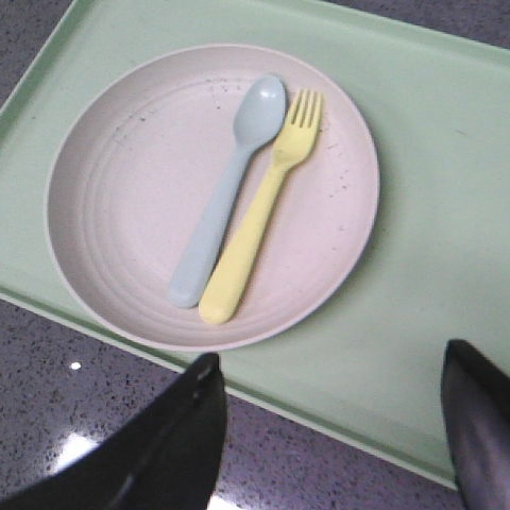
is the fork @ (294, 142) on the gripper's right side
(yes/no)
no

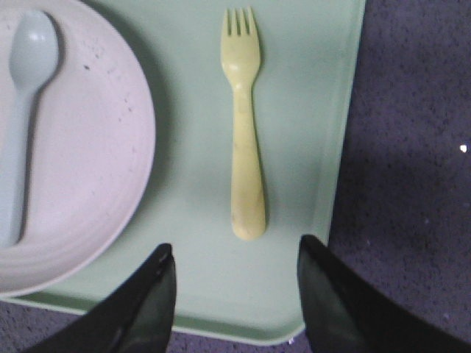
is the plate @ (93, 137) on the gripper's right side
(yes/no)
no

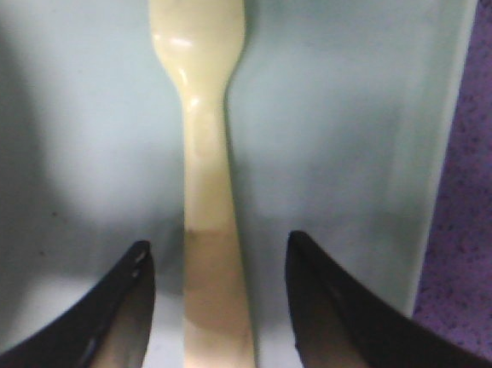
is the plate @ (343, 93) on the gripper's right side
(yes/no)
yes

